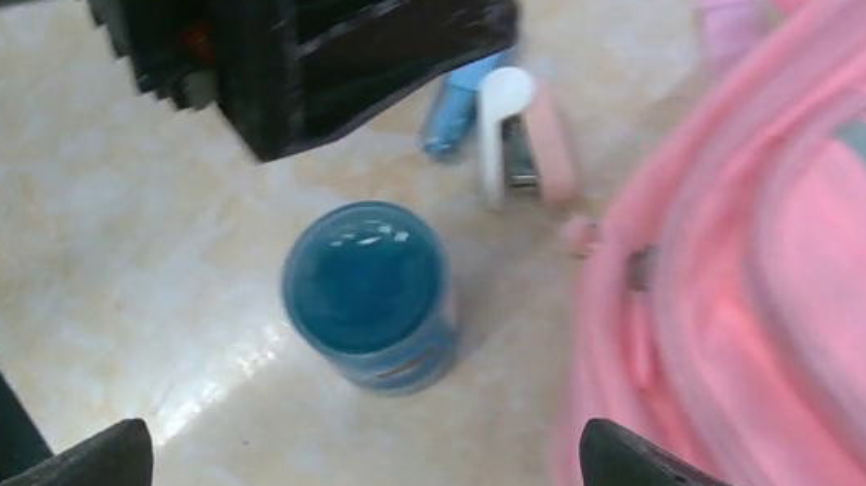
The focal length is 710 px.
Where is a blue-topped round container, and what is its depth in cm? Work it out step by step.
Location: (363, 284)
Opposite edges: (323, 353), (438, 238)
Size in pixels = √((438 - 323)² + (353 - 238)²) = 163 px
True size ≈ 6.1 cm
Distance = focal length × true size / size in pixels = 710 × 6.1 / 163 = 26.6 cm
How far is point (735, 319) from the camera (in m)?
0.216
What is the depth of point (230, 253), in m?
0.362
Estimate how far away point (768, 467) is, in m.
0.200
